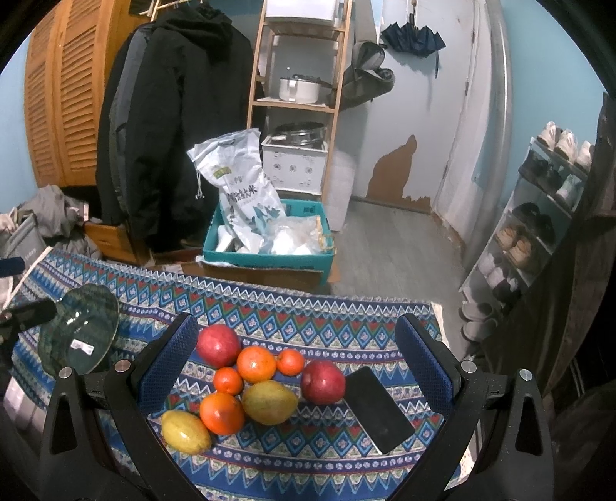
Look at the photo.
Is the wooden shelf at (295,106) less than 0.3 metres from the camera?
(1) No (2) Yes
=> (1)
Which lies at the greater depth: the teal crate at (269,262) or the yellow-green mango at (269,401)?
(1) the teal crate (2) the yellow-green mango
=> (1)
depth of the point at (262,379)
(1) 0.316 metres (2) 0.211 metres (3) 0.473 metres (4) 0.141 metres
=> (1)
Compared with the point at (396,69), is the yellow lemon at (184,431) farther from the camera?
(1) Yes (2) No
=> (2)
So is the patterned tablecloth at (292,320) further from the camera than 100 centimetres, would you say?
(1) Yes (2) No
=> (2)
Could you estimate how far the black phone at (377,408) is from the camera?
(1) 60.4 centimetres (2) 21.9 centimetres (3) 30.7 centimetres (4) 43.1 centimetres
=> (3)
